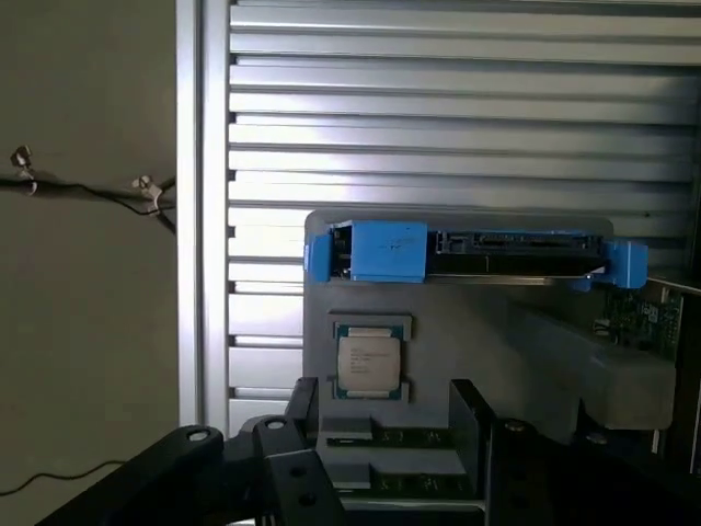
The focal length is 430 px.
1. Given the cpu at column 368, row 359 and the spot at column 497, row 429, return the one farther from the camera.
The cpu at column 368, row 359.
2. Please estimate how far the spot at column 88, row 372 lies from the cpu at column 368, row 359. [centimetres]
113.3 cm or so.
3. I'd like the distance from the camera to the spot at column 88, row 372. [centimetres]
Looks like 114.1 cm.
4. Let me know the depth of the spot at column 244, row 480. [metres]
Approximately 0.096 m.
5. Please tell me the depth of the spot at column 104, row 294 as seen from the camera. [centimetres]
Somewhere near 112.3 cm.
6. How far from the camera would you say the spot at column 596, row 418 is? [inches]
6.8 in.
